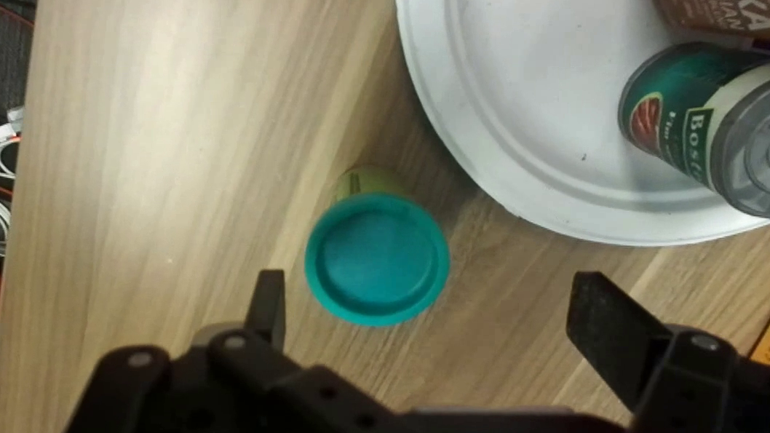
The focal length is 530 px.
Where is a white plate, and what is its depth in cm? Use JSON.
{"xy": [531, 24], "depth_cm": 20.2}
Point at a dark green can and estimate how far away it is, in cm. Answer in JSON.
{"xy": [706, 100], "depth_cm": 16.7}
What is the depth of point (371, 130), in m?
0.22
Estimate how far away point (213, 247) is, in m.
0.25
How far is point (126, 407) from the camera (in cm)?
9.3
